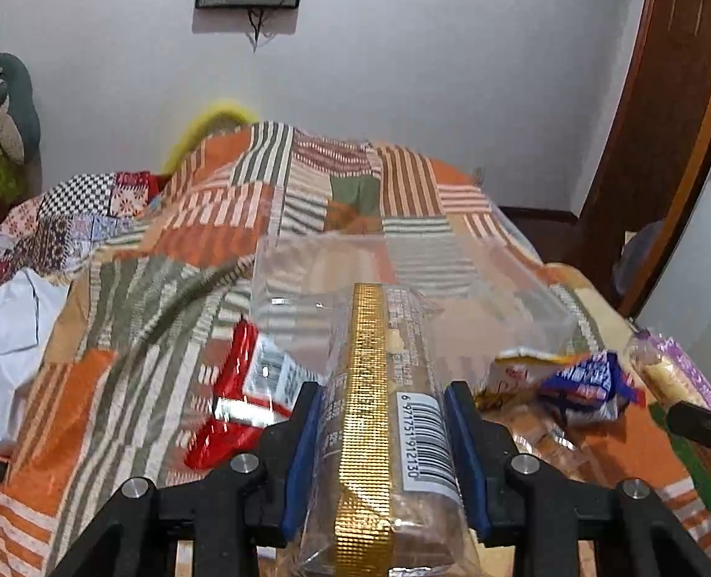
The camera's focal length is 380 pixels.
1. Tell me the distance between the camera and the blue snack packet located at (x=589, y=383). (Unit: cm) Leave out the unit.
25.1
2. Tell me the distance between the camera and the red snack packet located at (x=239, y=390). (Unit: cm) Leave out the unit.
19.0
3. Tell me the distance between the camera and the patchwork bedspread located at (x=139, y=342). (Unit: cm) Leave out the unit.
30.2
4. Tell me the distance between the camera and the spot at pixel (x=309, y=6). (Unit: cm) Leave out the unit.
118.4
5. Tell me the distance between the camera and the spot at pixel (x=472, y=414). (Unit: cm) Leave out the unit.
9.5
